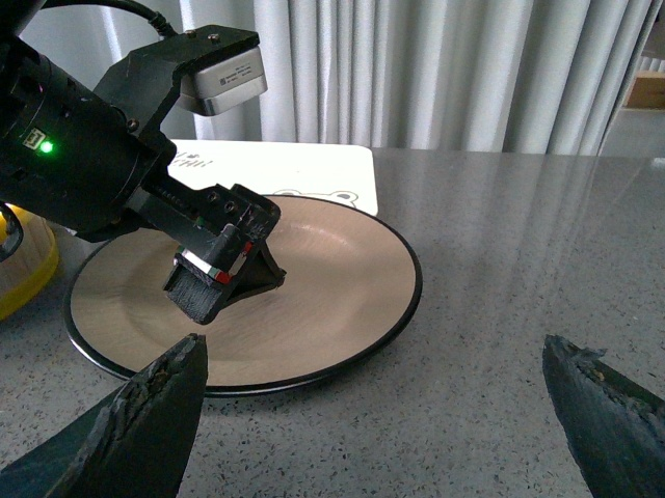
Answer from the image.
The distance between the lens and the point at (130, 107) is 183 millimeters.
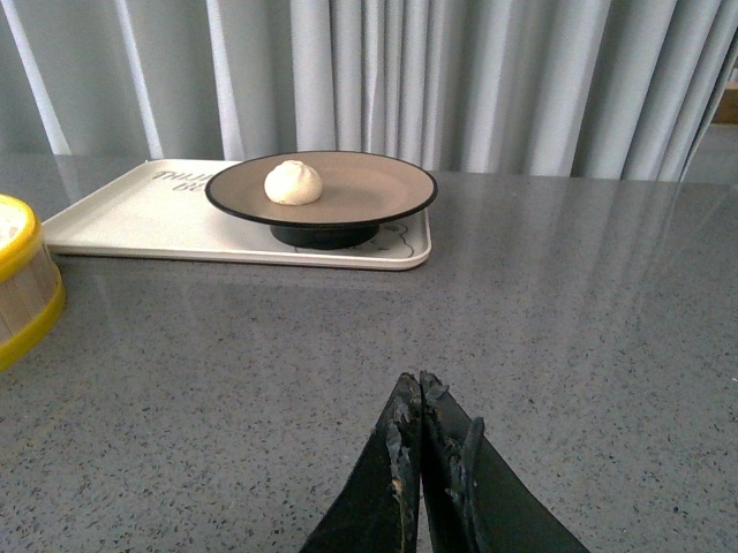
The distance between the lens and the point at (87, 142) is 708 millimeters.
